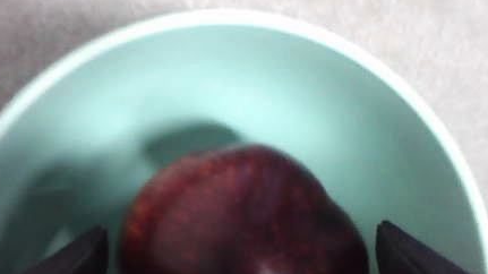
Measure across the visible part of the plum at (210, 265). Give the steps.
True span ≈ 5.7 cm
Endpoints: (119, 265), (368, 265)
Span in the image = 368 - 119 = 249 px
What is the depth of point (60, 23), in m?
0.171
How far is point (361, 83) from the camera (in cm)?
12.9
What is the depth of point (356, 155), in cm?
14.7
